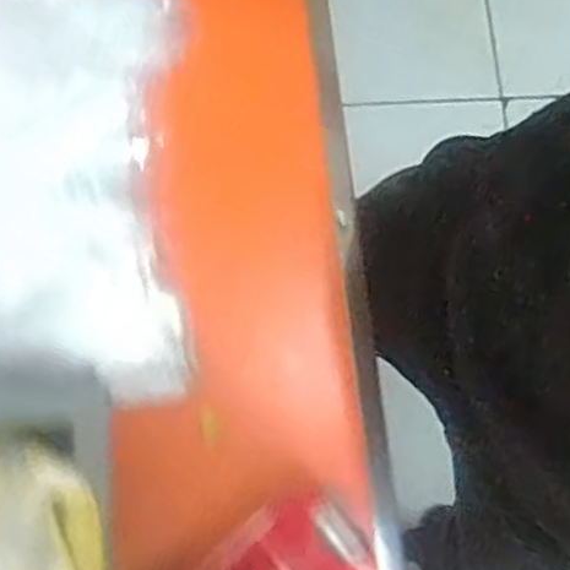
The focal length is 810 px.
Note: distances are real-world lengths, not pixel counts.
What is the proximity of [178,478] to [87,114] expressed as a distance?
0.248 metres

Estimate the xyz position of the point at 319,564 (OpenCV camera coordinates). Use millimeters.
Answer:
(18, 158, 466)

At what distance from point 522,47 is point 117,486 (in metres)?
1.159

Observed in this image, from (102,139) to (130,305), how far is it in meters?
0.117

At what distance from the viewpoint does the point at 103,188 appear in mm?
531

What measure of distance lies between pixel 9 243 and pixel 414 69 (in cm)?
103.8

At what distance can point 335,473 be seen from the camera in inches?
20.74

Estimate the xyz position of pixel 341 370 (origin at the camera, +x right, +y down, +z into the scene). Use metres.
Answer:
(0.037, 0.058, 0.558)

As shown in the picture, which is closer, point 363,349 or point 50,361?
point 50,361

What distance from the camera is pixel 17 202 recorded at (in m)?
0.505

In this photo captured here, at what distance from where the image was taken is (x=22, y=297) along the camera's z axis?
50.0 cm

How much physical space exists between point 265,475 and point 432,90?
1035 millimetres

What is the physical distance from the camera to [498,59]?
4.573ft

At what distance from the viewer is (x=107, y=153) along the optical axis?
53.8 centimetres

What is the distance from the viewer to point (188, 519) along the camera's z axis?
491 mm

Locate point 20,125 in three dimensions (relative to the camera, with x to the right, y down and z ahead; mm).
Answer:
(-174, -104, 510)

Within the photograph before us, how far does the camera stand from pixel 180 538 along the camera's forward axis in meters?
0.483

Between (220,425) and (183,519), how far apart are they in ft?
0.206

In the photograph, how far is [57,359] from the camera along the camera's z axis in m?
0.500
